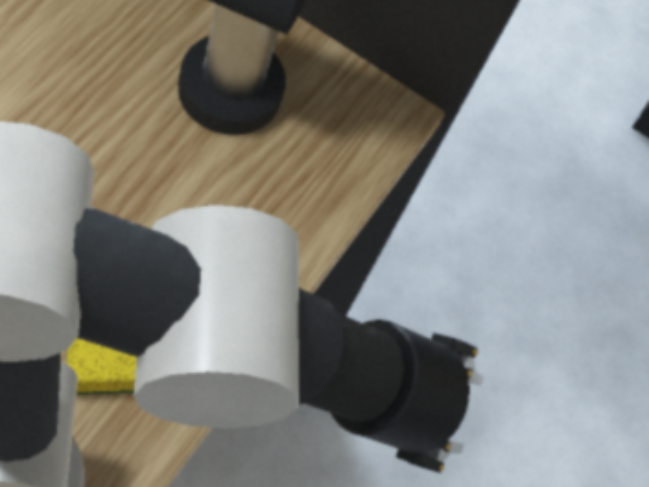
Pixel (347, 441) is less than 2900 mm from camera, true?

Yes

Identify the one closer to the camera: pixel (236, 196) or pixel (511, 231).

Pixel (236, 196)

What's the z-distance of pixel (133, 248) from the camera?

658 mm

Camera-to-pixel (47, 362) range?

751 mm

